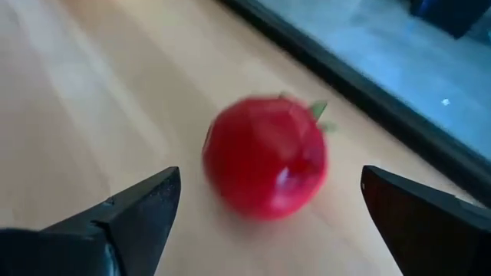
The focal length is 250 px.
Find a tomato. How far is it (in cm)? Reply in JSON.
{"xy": [265, 150], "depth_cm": 11.6}
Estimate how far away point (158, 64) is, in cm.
22.6
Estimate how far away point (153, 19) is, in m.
0.266
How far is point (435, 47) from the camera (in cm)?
204.7
